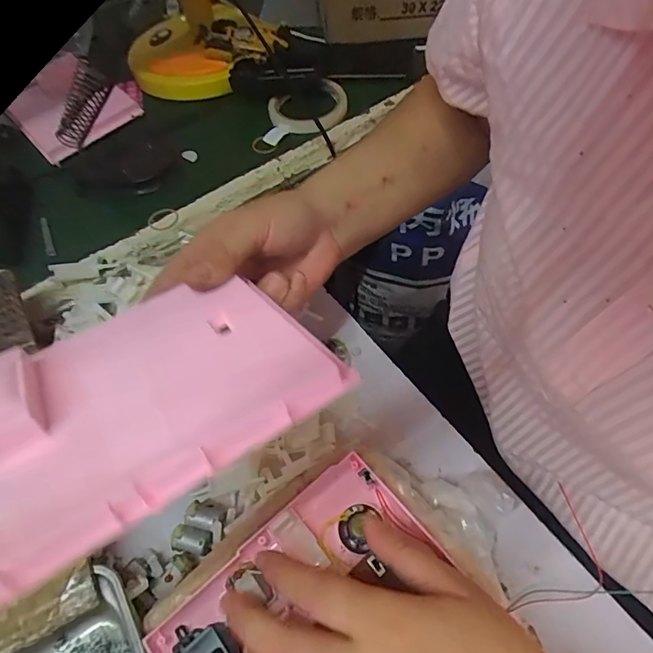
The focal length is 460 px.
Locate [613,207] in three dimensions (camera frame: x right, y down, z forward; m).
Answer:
(0.130, -0.054, 0.210)

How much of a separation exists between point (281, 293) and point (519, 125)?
0.149m

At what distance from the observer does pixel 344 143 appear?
521 mm

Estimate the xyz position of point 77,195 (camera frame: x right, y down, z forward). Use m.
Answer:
(-0.278, -0.146, 0.517)

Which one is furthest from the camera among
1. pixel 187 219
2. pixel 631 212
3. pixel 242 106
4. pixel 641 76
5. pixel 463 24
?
pixel 242 106

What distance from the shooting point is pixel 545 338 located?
0.831 feet

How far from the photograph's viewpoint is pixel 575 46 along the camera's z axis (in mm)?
199

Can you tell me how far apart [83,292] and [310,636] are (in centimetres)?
34.0

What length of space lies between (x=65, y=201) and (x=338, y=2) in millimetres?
423

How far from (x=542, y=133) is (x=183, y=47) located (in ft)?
1.895

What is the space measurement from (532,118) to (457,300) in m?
0.180

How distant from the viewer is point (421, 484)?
1.055ft

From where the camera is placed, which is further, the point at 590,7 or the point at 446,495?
the point at 446,495

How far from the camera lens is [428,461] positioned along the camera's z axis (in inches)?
13.51

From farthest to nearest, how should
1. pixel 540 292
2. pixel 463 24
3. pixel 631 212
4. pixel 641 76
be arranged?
1. pixel 463 24
2. pixel 540 292
3. pixel 631 212
4. pixel 641 76

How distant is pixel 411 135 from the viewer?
1.197ft

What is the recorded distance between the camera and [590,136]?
20.0 cm

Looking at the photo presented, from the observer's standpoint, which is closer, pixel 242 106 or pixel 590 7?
pixel 590 7

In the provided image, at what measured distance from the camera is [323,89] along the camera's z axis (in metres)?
0.588

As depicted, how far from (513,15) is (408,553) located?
0.266 m

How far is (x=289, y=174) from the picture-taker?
49.6 centimetres

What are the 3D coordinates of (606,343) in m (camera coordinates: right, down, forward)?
(0.141, 0.008, 0.232)

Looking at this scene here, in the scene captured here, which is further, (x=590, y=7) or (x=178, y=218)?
(x=178, y=218)
